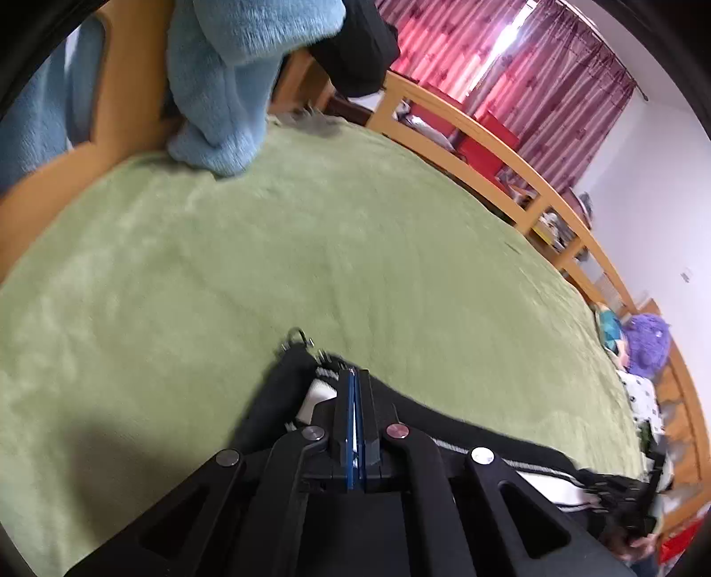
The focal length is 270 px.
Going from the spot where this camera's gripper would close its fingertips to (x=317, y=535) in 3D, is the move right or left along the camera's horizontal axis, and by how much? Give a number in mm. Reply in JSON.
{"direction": "left", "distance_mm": 20}

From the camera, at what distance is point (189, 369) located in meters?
0.160

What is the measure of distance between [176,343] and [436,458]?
0.180 metres

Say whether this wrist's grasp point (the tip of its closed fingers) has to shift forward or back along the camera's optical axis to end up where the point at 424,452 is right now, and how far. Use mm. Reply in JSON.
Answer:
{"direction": "back", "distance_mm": 61}

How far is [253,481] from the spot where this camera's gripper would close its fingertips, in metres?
0.075

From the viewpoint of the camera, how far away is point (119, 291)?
15.8 cm

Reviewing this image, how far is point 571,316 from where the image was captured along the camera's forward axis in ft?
2.276

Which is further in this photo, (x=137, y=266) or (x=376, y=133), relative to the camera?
(x=376, y=133)

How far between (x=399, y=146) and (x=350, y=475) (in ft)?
3.073

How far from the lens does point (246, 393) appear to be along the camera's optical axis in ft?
0.562

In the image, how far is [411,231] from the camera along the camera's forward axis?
0.452 meters

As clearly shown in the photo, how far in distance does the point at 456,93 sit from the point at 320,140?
1.770m

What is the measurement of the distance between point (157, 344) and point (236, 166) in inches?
10.80

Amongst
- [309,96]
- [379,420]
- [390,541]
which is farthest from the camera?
[309,96]

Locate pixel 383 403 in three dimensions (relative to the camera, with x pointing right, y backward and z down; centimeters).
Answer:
(1.1, -9.8, 3.5)

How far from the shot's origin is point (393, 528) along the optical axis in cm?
13.0

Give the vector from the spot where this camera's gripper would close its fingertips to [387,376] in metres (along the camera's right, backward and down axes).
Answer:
(0.031, -0.105, 0.024)

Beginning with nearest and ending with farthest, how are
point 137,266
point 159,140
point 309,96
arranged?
point 137,266 < point 159,140 < point 309,96

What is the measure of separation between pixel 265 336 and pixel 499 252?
2.104 ft

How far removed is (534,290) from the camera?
0.610 metres

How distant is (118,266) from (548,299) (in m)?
0.888

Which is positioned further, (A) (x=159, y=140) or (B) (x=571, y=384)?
(B) (x=571, y=384)

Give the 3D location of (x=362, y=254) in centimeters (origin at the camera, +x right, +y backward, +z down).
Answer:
(1.3, -33.9, -6.9)

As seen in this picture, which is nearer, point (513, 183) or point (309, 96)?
point (309, 96)

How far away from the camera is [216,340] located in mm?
184

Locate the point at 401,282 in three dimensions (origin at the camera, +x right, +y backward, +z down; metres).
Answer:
(0.061, -0.338, -0.033)

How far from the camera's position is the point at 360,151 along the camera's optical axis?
0.642 m
